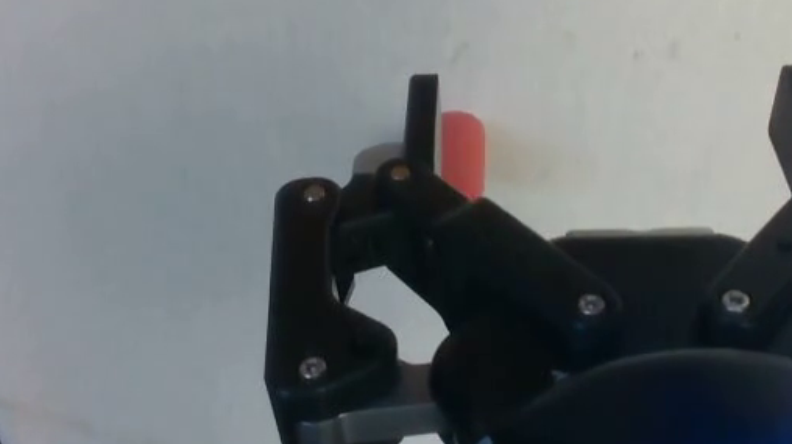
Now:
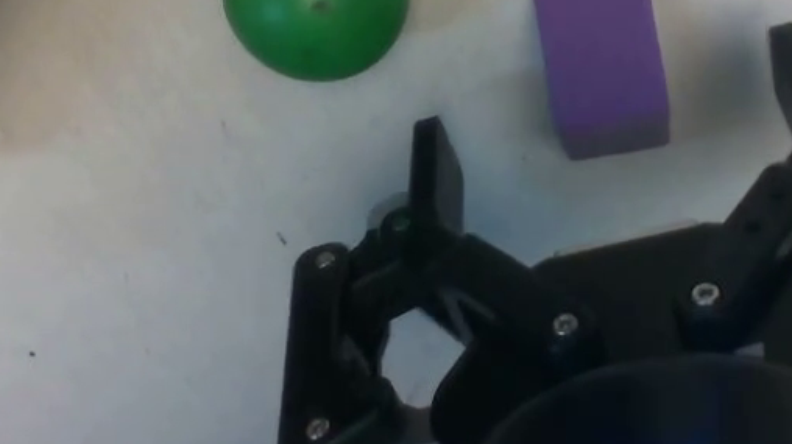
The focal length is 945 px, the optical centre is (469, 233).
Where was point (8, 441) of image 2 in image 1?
[85, 1]
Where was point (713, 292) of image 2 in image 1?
moved
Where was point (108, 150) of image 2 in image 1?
out of view
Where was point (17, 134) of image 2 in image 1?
out of view
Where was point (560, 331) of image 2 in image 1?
moved
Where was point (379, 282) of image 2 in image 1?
moved
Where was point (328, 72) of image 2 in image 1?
out of view
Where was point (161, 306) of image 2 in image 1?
out of view
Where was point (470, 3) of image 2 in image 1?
out of view
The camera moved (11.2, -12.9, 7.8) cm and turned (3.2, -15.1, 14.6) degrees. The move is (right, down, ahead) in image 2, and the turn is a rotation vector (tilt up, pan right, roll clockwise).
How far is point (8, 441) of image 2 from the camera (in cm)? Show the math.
Match in image 1: (85, 1)
Lens distortion: small
With the camera's turn undone = (85, 1) rotated by (-3.2, 15.1, -14.6) degrees = (318, 136)
Parallax in x = 318 - 8 = 310 px
Pixels from centre = 318 - 469 = -151 px
Depth = (focal length * move right - pixels from centre * move ahead) / parallax = (945 * 11.2 - (-151) * 7.8) / 310 = (10584 - (-1177.8)) / 310 = 11761.8 / 310 = 37.9 cm
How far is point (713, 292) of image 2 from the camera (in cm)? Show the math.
Match in image 1: it moved, so can't triangulate
Depth ~ 13.7 cm
